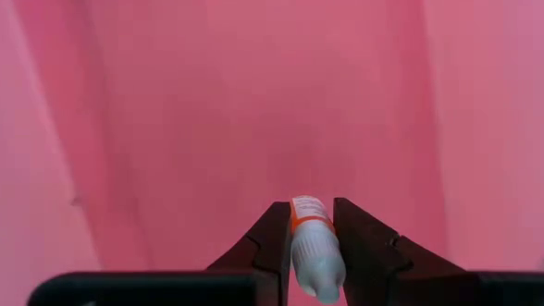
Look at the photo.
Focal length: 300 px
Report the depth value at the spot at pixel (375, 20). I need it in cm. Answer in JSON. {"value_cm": 12.9}
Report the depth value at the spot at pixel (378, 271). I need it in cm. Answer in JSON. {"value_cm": 6.3}
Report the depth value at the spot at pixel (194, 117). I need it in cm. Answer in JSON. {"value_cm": 13.2}
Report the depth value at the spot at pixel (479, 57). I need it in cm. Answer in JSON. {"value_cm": 13.4}
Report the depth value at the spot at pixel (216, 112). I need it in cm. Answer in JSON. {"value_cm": 13.2}
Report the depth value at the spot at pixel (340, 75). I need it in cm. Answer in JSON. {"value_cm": 13.2}
